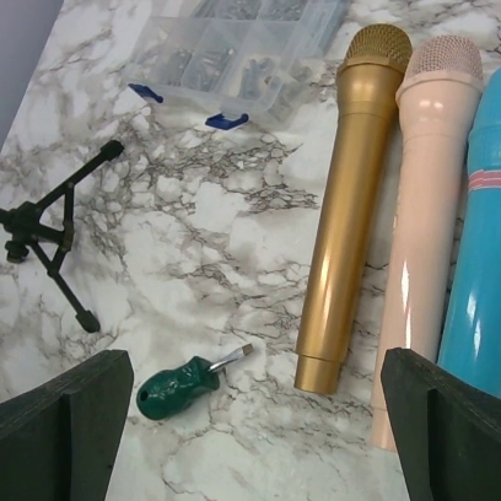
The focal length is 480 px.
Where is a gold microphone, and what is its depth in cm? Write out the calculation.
Pixel: (372, 70)
Edges: (304, 390), (382, 25)
Size in pixels = √((382 − 304)² + (390 − 25)²) = 373 px
True size ≈ 23.0 cm
Depth = focal length × true size / size in pixels = 480 × 23.0 / 373 = 29.6 cm
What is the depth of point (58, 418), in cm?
9.9
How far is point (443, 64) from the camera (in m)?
0.261
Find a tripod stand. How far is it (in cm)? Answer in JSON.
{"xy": [25, 227], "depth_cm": 45.4}
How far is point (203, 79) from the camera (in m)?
0.441
